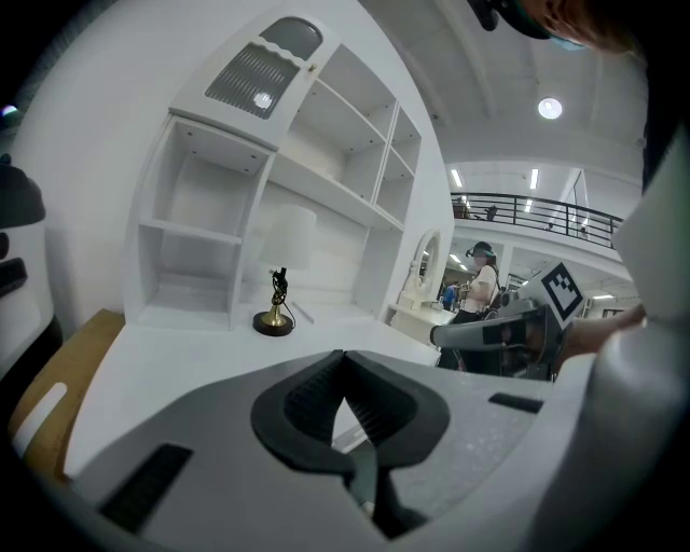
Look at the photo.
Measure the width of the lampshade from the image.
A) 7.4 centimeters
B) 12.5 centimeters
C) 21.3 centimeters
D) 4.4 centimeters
B
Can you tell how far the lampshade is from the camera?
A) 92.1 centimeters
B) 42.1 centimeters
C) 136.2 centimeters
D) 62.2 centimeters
B
